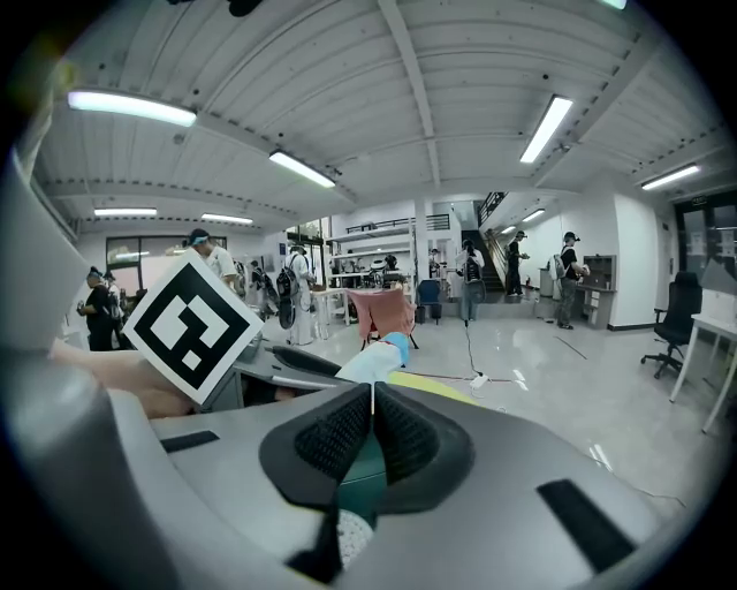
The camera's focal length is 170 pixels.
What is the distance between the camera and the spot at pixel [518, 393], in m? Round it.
1.16 m
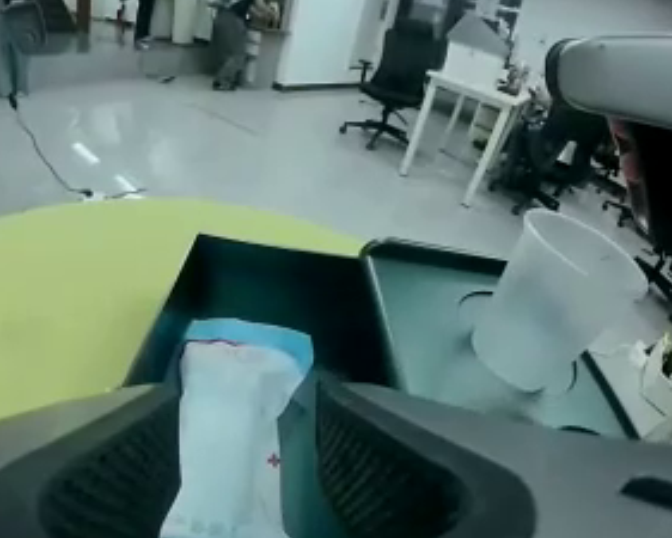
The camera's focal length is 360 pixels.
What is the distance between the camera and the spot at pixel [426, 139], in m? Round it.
3.86 m
